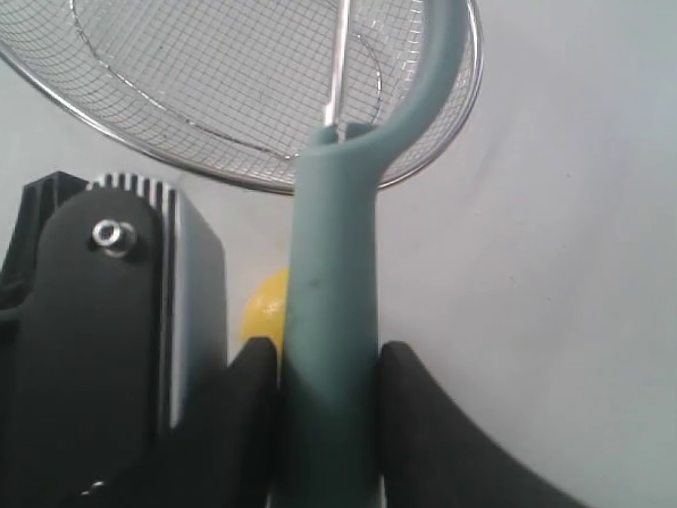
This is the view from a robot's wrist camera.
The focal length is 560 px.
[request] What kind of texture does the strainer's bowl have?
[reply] It is a fine woven metal mesh with a criss-cross grid.
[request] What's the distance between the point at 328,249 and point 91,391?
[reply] 49 mm.
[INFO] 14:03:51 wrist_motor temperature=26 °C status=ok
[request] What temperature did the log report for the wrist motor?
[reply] The log reported a wrist motor temperature of 26 °C.
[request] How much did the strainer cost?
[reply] The photo can't tell me that.
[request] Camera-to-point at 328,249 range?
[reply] 110 mm.
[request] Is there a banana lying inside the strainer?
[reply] No, there isn't.
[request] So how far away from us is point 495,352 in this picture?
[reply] 361 mm.
